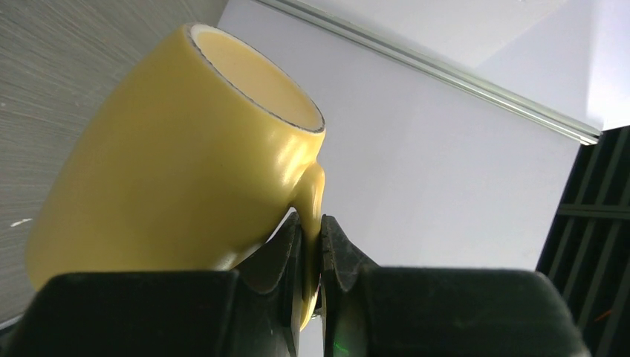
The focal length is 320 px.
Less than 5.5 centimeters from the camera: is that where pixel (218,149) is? No.
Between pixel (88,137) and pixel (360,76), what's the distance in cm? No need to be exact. Around 71 centimeters.
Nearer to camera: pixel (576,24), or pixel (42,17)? Closer: pixel (42,17)
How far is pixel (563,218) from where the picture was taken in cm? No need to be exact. 217 centimeters.
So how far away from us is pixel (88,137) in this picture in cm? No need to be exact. Approximately 11 centimeters.
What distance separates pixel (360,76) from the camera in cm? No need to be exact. 76 centimeters, roughly.
